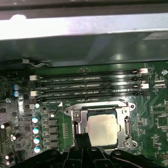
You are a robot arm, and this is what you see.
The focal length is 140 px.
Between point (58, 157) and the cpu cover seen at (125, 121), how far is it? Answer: about 12.6cm
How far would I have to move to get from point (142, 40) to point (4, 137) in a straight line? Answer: about 20.3cm
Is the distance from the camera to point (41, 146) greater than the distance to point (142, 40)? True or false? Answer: true
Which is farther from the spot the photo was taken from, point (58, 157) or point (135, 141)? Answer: point (135, 141)
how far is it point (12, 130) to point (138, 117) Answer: about 18.3cm
